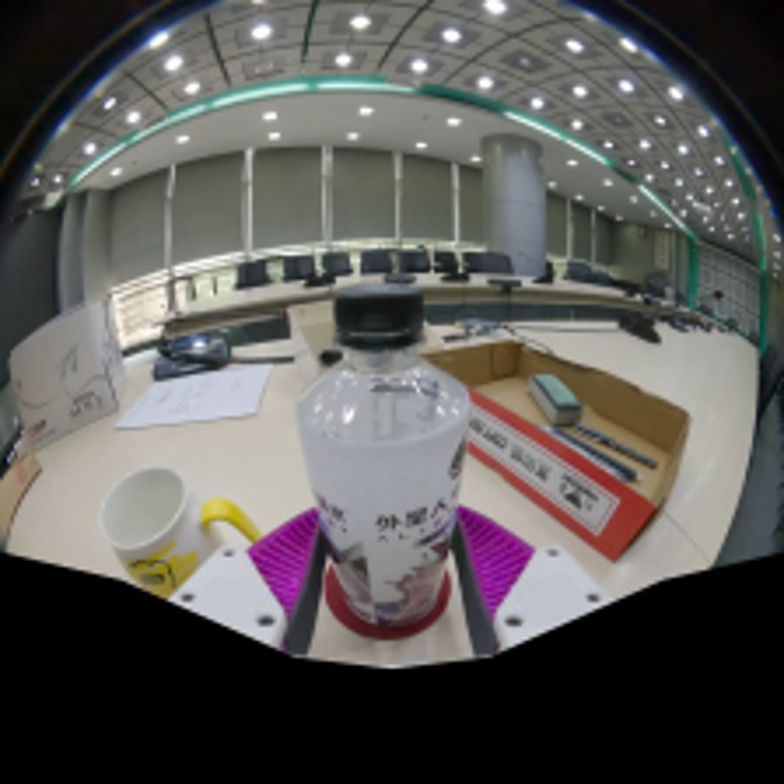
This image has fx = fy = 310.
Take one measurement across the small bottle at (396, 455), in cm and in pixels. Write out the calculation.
Real span ≈ 5.6 cm
Opposite edges: (301, 443), (460, 464)
Span in pixels = √((460 - 301)² + (464 - 443)²) = 160 px
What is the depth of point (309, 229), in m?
4.494
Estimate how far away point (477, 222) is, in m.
5.747
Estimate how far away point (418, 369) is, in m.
0.106
